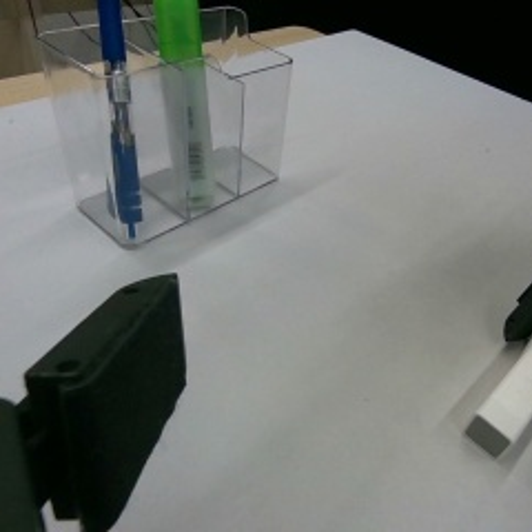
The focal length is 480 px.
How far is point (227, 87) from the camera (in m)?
0.262
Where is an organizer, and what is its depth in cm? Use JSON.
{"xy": [160, 127], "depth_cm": 24.2}
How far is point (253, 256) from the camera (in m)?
0.286
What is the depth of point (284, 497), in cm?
18.6
